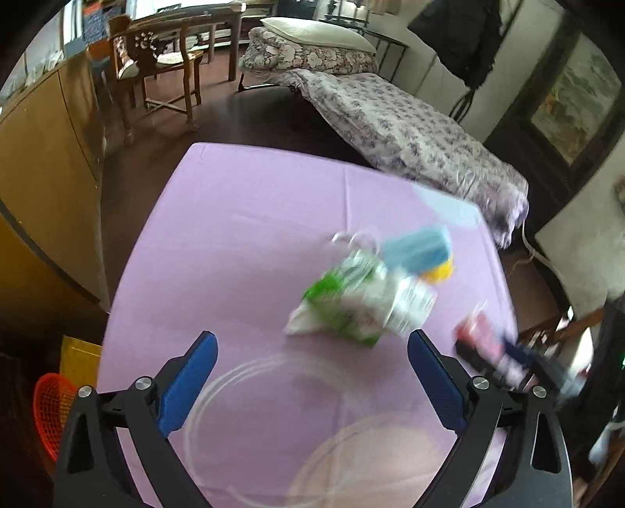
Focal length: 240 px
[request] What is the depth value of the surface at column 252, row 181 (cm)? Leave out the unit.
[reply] 26.8
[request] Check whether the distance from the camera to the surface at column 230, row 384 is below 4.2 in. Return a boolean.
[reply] False
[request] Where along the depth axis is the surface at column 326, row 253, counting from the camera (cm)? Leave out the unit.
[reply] 24.0
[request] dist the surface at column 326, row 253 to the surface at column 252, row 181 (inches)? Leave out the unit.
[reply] 5.0
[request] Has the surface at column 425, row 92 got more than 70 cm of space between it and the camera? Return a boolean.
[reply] True
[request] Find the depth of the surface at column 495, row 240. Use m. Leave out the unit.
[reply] 0.608
